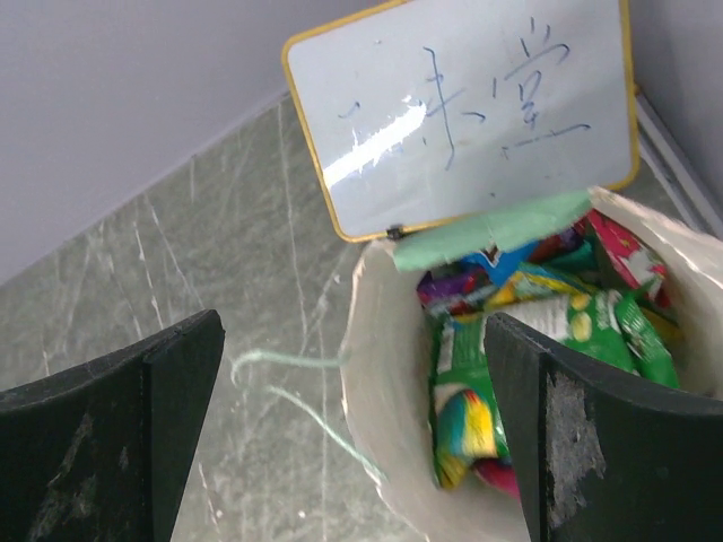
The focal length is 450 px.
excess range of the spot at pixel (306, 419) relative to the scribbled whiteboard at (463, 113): 9.3 centimetres
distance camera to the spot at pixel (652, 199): 42.2 centimetres
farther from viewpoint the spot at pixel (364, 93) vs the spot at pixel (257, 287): the spot at pixel (257, 287)
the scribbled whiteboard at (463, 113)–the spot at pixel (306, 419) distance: 36.8 centimetres
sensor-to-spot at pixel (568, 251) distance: 34.6 centimetres
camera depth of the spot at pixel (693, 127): 41.0 centimetres
